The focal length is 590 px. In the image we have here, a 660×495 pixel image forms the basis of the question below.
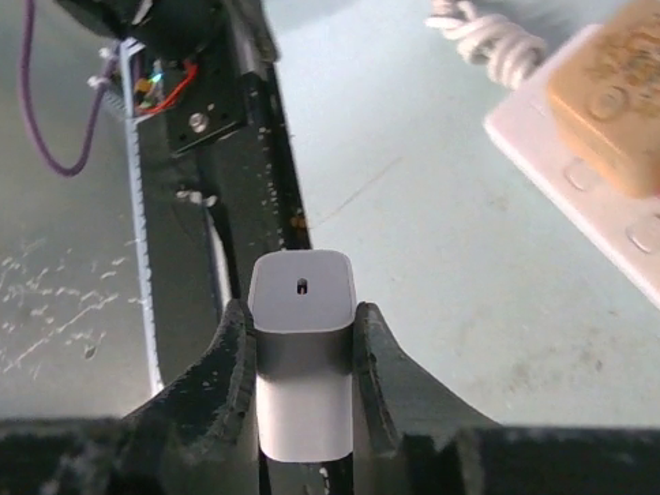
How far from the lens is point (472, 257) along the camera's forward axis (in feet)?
1.12

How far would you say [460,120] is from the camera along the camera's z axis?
361 mm

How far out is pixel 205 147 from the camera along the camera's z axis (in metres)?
0.45

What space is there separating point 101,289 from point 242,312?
1.217 ft

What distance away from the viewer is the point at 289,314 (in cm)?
13.9

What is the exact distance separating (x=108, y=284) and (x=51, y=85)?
0.23m

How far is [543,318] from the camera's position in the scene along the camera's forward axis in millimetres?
317

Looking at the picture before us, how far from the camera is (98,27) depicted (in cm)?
38.6

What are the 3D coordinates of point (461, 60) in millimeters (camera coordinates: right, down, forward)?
(82, -117, 368)

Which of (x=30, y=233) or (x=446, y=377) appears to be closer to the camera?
(x=446, y=377)

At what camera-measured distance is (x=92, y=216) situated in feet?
1.62

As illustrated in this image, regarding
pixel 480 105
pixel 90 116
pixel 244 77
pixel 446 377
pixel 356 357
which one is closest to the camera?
pixel 356 357

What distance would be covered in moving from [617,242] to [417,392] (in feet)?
0.75

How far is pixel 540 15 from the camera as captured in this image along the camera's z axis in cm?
35.0

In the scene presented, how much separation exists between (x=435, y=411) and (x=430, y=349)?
26.7 cm

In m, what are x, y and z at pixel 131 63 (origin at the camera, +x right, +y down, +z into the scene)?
(-0.174, -0.162, 0.508)

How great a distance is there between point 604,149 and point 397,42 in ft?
0.63

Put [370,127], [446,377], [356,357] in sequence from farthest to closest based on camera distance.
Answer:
1. [370,127]
2. [446,377]
3. [356,357]

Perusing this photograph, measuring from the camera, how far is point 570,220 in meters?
0.32

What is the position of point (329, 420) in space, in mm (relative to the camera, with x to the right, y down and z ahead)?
(0, 41, 140)

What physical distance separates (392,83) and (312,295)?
0.27 m

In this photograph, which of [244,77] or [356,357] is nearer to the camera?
[356,357]

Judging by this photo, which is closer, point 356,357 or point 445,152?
point 356,357
